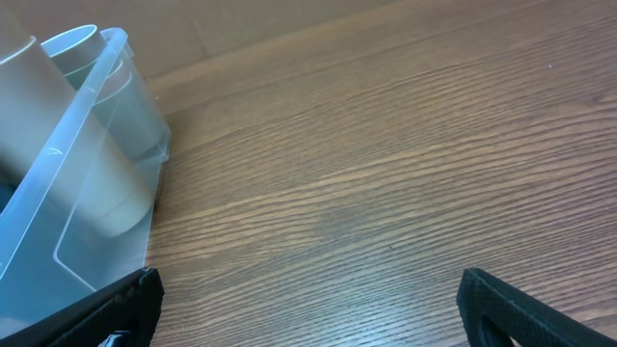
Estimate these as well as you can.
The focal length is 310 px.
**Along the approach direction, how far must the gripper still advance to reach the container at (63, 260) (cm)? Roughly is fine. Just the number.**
8

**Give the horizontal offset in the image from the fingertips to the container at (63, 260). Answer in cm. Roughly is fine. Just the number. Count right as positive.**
-15

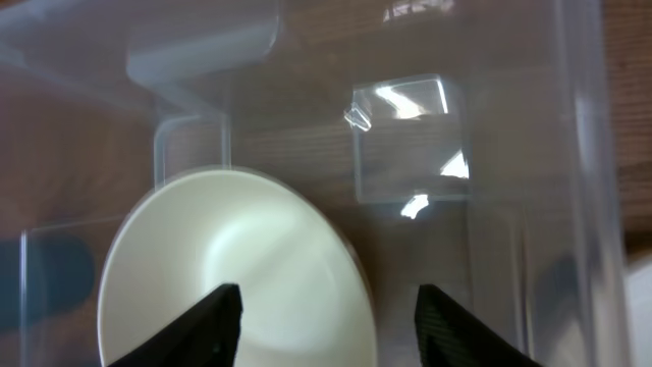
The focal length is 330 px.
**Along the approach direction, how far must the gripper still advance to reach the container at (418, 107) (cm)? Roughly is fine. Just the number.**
14

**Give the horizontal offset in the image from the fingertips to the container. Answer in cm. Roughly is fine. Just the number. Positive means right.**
6

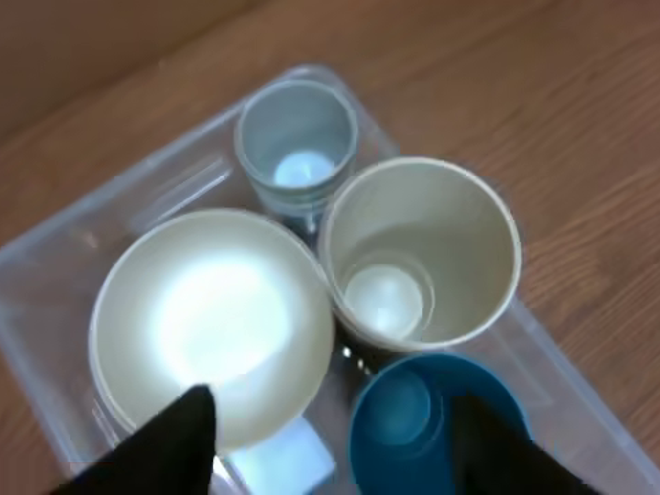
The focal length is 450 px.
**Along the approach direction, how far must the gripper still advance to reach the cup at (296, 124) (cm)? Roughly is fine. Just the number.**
25

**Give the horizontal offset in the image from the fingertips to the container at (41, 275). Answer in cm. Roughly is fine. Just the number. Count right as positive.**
-21

